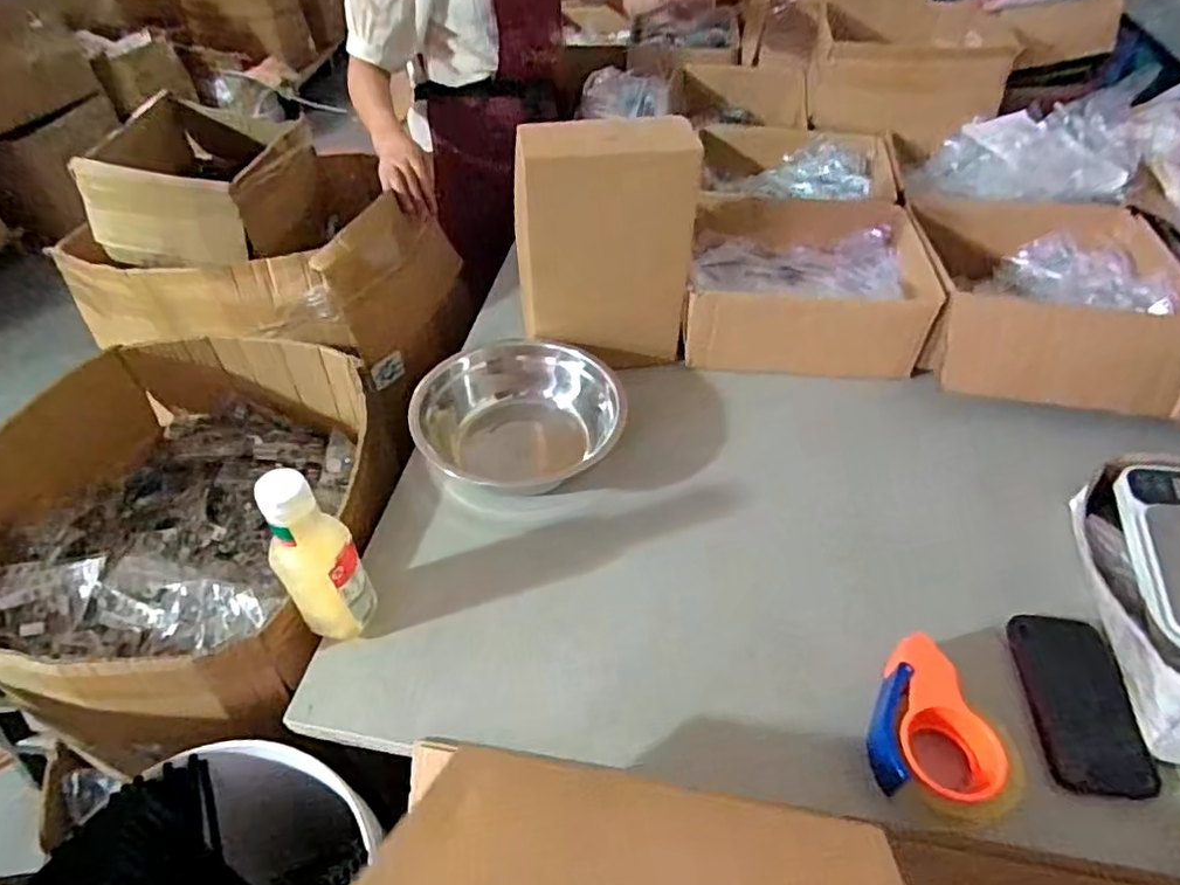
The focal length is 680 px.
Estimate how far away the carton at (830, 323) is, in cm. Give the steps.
Endpoints: (687, 296), (946, 296)
True size: about 38.5 cm
Size in the image = 946 - 687 = 259 px
Distance = focal length * true size / size in the image = 680 * 38.5 / 259 = 101.1 cm
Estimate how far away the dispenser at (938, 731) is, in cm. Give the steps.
Endpoints: (935, 642), (935, 797)
True size: about 13.5 cm
Size in the image = 797 - 642 = 155 px
Distance = focal length * true size / size in the image = 680 * 13.5 / 155 = 59.2 cm
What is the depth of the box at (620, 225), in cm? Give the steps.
Endpoints: (617, 119), (617, 366)
True size: about 31.4 cm
Size in the image = 366 - 119 = 247 px
Distance = focal length * true size / size in the image = 680 * 31.4 / 247 = 86.4 cm
